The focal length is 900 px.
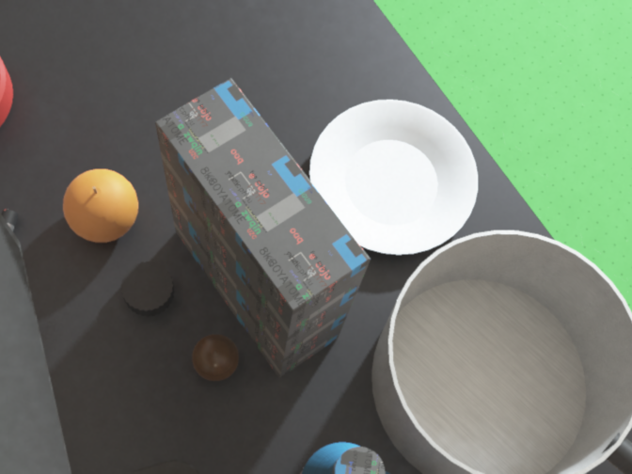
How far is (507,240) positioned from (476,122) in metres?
1.229

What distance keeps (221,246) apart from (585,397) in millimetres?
359

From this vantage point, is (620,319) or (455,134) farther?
(455,134)

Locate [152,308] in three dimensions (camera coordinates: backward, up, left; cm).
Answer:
(-77.9, -6.2, 14.2)

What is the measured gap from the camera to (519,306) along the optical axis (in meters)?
0.822

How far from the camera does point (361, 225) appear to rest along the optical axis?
831 mm

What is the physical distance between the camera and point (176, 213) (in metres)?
0.765

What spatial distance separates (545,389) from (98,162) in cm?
46.0

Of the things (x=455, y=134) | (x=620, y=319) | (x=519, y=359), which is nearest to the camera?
(x=620, y=319)

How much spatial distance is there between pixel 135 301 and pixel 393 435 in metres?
0.249

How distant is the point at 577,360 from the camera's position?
80.8 cm

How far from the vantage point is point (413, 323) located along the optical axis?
0.808 m

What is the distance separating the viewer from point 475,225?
851 mm

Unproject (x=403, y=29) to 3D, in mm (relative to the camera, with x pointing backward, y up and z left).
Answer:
(-1995, 460, -195)

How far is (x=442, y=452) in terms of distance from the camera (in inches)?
25.95

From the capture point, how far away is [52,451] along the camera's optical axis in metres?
0.545

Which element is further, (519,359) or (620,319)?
(519,359)
